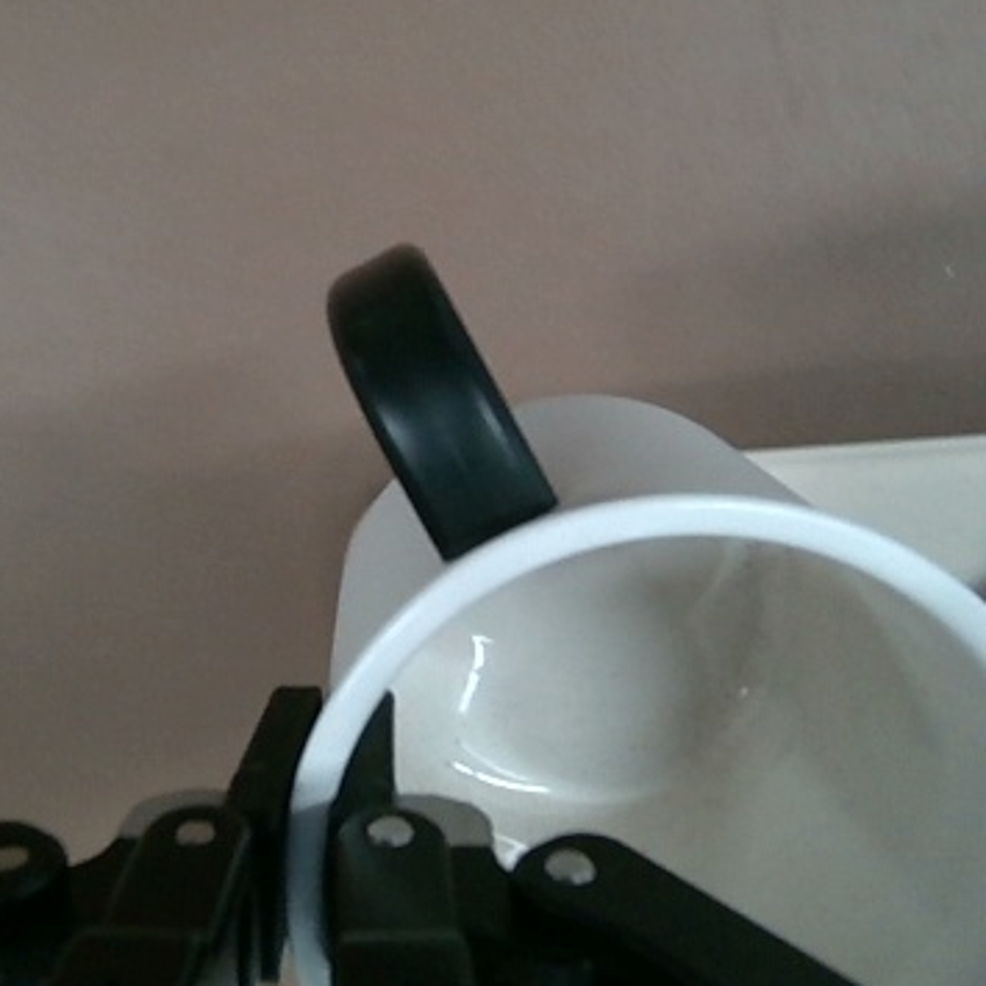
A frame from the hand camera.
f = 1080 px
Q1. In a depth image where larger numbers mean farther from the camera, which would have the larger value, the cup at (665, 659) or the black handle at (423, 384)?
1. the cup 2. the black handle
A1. 1.

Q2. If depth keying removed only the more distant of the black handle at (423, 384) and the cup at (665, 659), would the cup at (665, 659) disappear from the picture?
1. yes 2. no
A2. 1.

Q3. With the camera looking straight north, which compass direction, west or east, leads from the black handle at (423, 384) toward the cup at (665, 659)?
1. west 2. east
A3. 2.

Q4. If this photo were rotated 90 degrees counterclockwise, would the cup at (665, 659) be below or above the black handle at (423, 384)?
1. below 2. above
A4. 2.

